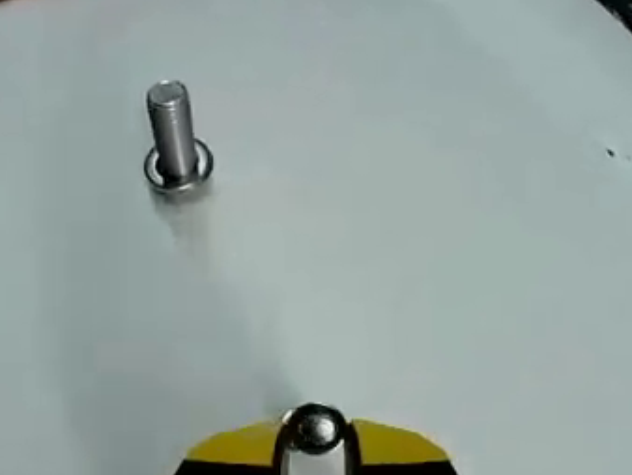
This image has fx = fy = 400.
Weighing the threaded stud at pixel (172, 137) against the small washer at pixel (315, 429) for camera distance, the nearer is the small washer.
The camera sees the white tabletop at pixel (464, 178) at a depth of 24.9 centimetres.
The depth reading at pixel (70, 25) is 27.5 centimetres.
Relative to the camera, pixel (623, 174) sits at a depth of 30.1 centimetres.
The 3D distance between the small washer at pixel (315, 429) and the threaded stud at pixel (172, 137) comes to 13.7 centimetres.
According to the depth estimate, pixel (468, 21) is 37.0 centimetres from the camera.
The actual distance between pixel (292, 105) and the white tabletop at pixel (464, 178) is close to 12.4 centimetres.
